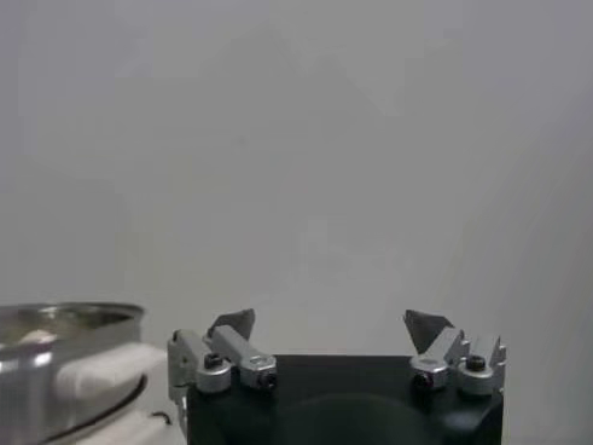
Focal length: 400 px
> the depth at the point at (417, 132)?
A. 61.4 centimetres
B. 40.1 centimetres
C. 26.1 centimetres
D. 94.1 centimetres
A.
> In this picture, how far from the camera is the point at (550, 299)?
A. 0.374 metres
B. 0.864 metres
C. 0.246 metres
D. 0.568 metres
D.
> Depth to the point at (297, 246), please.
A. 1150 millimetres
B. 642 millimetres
B.
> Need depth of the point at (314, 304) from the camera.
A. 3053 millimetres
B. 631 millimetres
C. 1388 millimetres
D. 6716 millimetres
B.
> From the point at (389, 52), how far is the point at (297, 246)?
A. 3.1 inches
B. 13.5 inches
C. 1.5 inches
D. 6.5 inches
B.
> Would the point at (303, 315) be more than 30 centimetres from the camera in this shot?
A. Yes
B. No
A.
